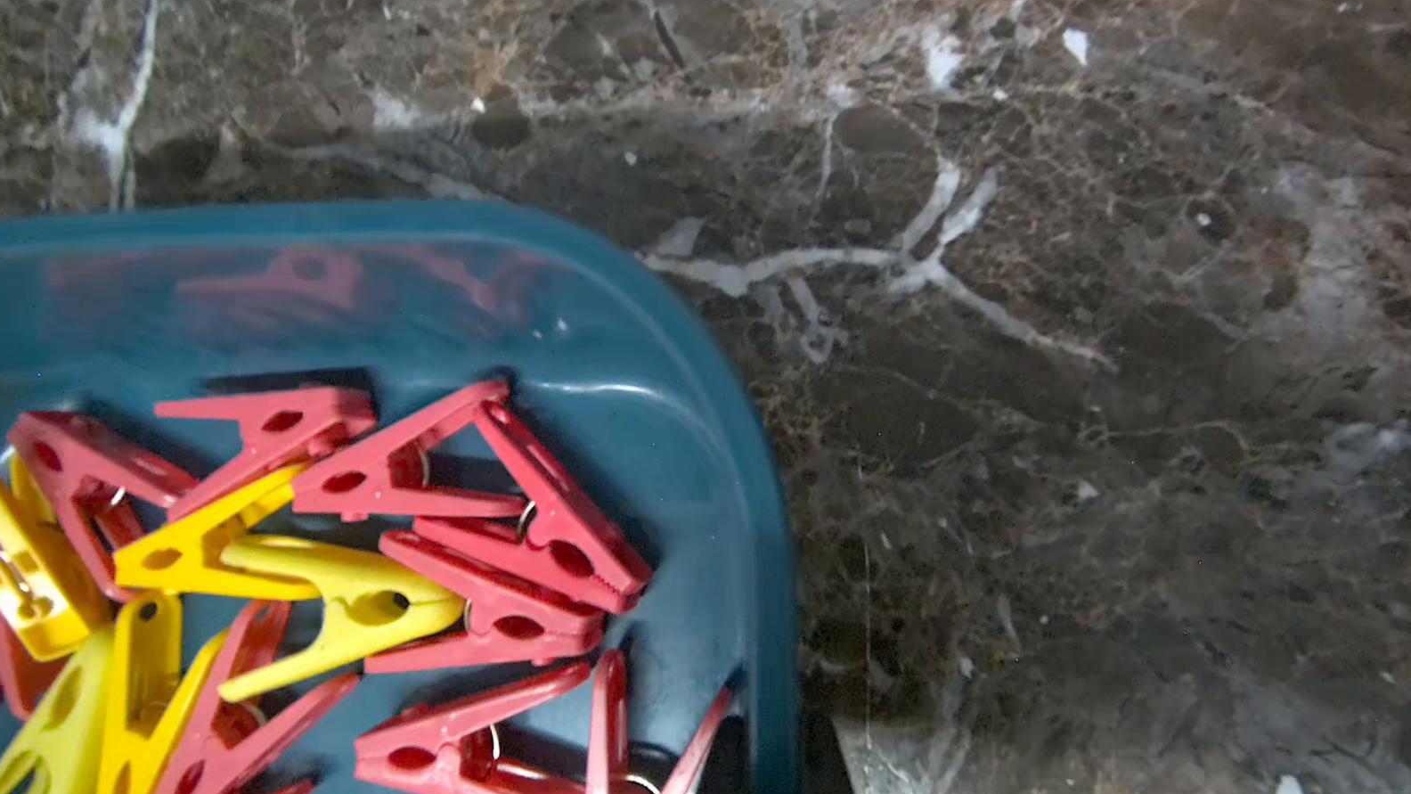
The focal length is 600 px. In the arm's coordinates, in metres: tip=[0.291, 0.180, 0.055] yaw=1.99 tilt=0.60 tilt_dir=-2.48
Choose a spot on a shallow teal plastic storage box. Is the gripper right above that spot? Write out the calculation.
Shallow teal plastic storage box: pixel (109, 314)
Where the gripper would land: (802, 652)
Error right in the image ≈ -0.147 m
Error up in the image ≈ 0.069 m
Image right, in the arm's axes = (cos(yaw), sin(yaw)) = (cos(1.99), sin(1.99)) = (-0.407, 0.913)
Image up, in the arm's axes = (-sin(yaw), cos(yaw)) = (-0.913, -0.407)
Move = error right × image right + error up × image up = -0.147 × (-0.407, 0.913) + 0.069 × (-0.913, -0.407) = (-0.003, -0.162) m
Target = tip + move = (0.291, 0.180) + (-0.003, -0.162) = (0.288, 0.018) m
Length of the move = √((-0.003)² + (-0.162)²) = 0.162 m
Lined up (within 0.02 m)? 0.162 ≥ 0.02, so no
